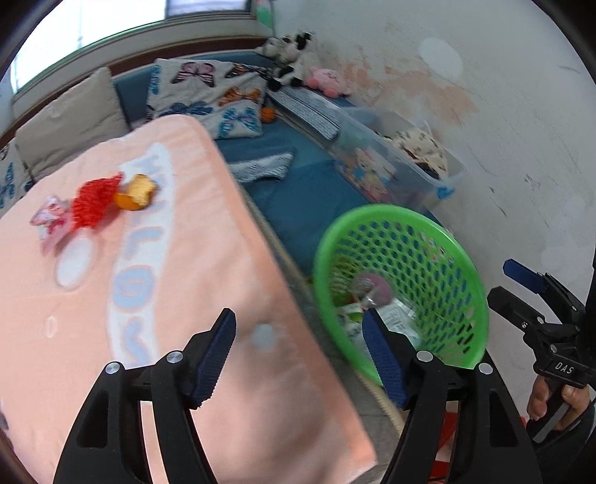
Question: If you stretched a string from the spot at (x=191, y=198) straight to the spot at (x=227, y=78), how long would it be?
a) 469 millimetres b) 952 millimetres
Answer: b

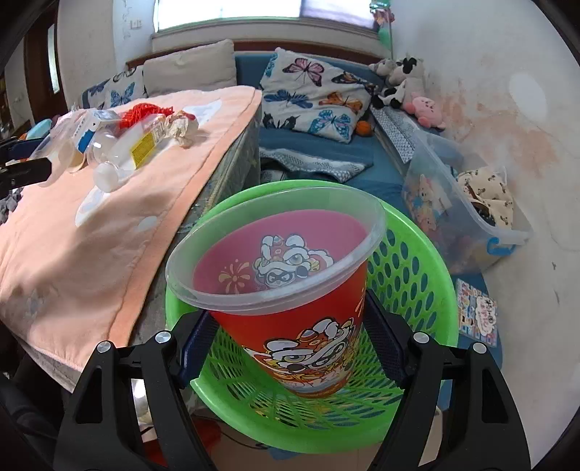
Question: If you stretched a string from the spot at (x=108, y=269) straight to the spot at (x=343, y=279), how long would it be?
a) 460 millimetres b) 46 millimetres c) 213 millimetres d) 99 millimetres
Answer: c

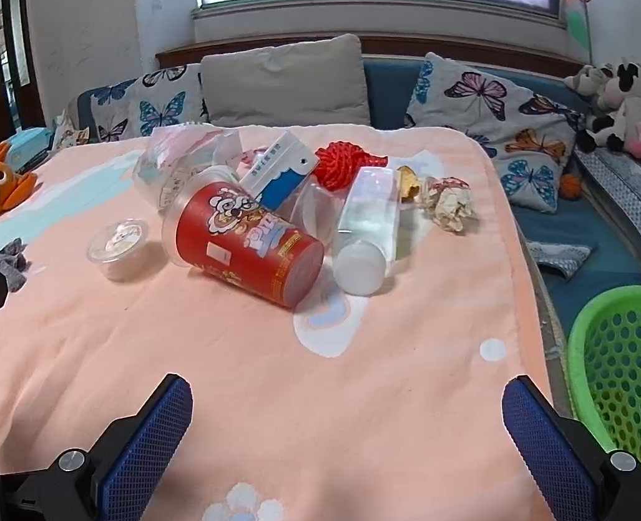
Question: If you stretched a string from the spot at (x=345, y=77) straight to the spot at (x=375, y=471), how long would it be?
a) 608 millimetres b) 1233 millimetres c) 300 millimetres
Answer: b

